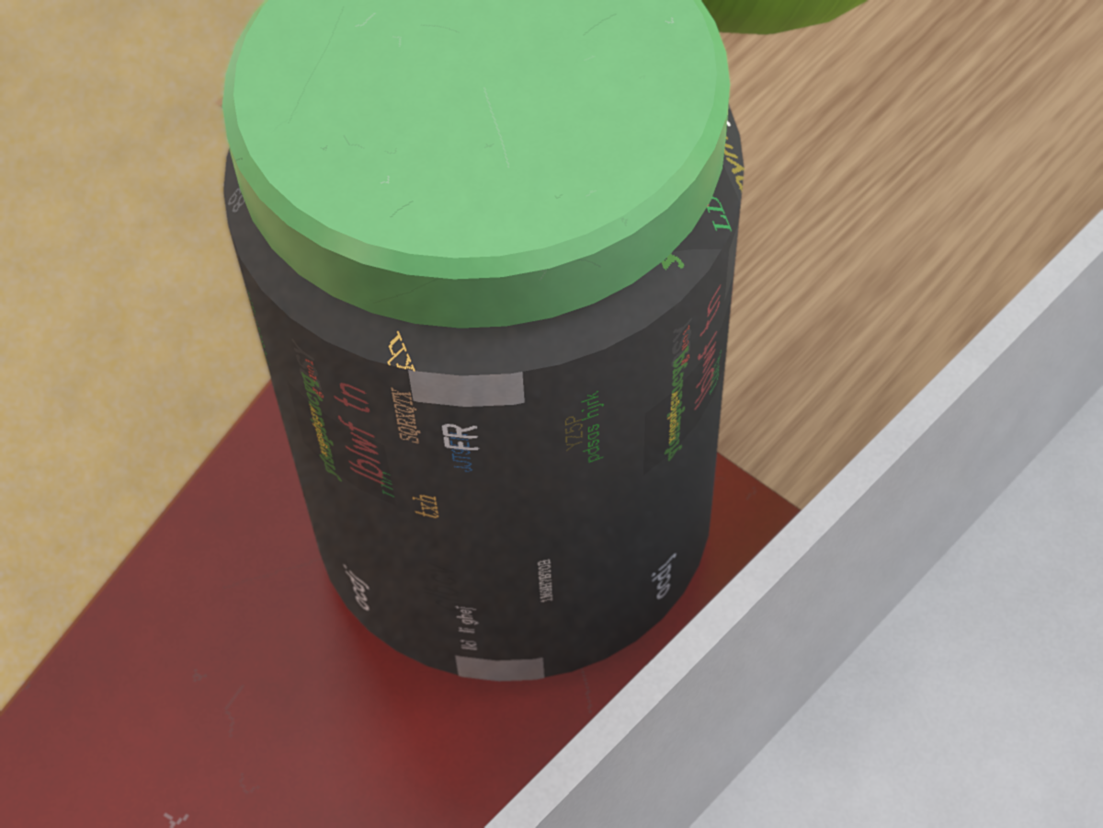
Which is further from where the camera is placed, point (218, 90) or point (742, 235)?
point (218, 90)

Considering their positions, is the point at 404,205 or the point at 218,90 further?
the point at 218,90

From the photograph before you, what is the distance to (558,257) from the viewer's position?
23.5 centimetres

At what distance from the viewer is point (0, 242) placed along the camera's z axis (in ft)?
4.159

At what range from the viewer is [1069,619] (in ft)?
1.109

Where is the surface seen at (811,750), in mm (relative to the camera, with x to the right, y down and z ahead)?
(48, 62, 325)

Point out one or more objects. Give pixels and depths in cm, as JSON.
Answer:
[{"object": "jar", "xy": [493, 307], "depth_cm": 23.9}]

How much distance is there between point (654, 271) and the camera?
0.824ft

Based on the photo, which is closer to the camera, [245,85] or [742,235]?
[245,85]

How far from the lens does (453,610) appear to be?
0.309 m

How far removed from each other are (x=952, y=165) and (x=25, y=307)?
3.112ft

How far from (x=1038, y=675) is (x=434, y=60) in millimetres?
168

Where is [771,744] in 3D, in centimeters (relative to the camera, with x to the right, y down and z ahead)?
(4.1, 6.2, 32.5)

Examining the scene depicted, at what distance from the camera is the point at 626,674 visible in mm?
338

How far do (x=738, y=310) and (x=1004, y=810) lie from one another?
0.124 m

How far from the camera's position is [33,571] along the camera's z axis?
3.658 ft

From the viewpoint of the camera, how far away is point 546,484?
0.274m

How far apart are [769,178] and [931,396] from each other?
136 mm
